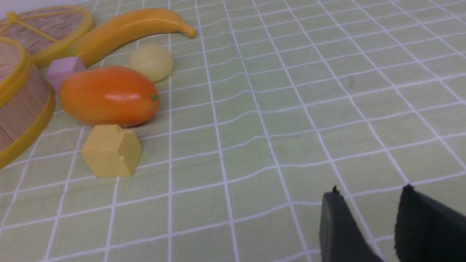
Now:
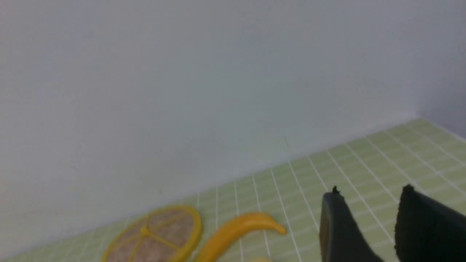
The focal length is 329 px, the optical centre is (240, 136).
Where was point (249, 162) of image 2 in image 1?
out of view
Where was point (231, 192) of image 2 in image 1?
[138, 1]
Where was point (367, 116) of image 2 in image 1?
out of view
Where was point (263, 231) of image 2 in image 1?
[169, 34]
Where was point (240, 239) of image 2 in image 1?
[138, 40]
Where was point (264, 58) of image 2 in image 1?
out of view
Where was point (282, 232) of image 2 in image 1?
[190, 35]
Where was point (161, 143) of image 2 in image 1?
out of view
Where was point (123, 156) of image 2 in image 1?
out of view
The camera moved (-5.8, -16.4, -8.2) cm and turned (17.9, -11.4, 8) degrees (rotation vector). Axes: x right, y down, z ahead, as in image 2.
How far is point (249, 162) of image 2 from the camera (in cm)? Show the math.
Match in image 1: out of view, so can't triangulate
Depth by eye ≈ 82.6 cm
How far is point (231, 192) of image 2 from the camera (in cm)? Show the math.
Match in image 1: (138, 1)
Lens distortion: small
With the camera's turn undone = (138, 1) rotated by (-17.9, 11.4, -8) degrees = (202, 123)
Parallax in y = 123 - 192 = -69 px
Pixels from centre = 123 - 136 = -13 px
Depth = (focal length · move down - pixels from centre · move ahead) / parallax = (329 · (-16.4) - (-13) · (-8.2)) / (-69) = (-5395.6 - 106.6) / (-69) = -5502.2 / (-69) = 79.7 cm
